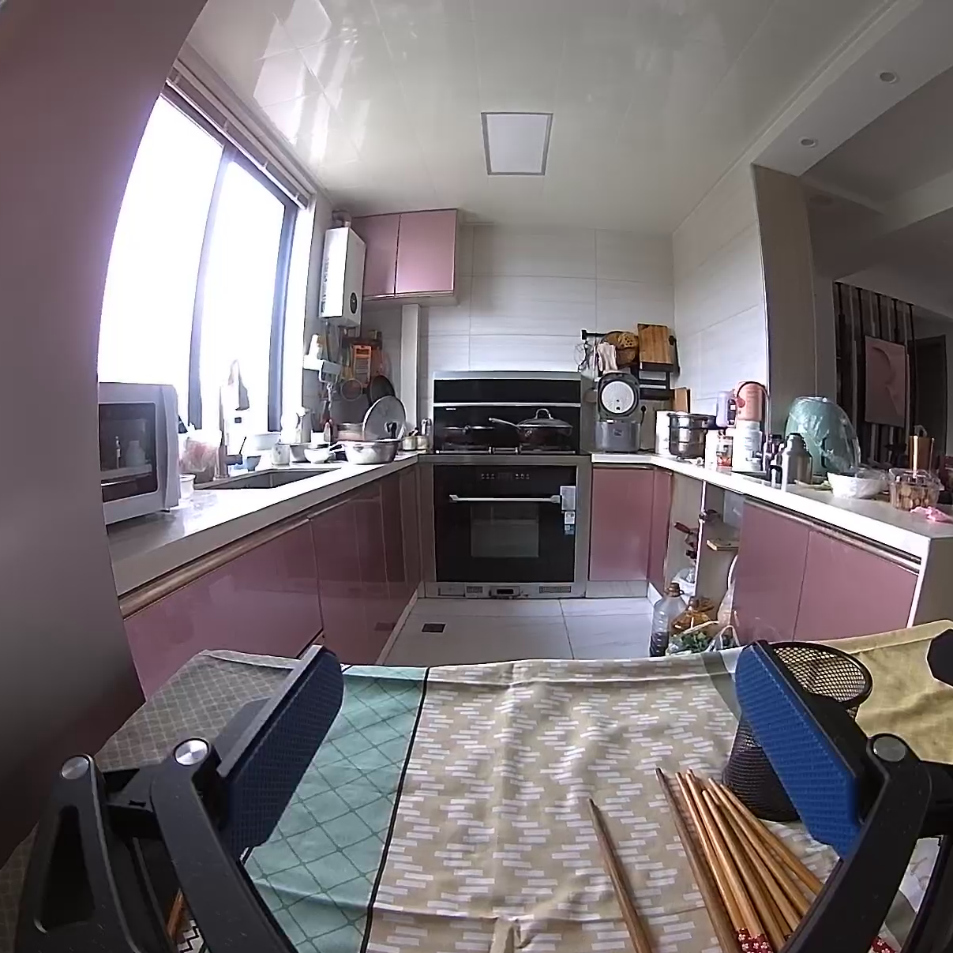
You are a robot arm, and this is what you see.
Question: Is the built-in oven at x=512, y=522 wider than 200 centimetres in width?
1: Yes
2: No
Answer: 2: No

Question: Relative to the chopstick at x=634, y=921, where is the built-in oven at x=512, y=522 along the camera's left/right, up/down and forward/back axes?
1: 18.4 centimetres to the left, 14.6 centimetres up, 238.0 centimetres forward
2: 18.4 centimetres to the right, 14.6 centimetres up, 238.0 centimetres forward
3: 18.4 centimetres to the left, 14.6 centimetres down, 238.0 centimetres forward
4: 18.4 centimetres to the right, 14.6 centimetres down, 238.0 centimetres forward
Answer: 1: 18.4 centimetres to the left, 14.6 centimetres up, 238.0 centimetres forward

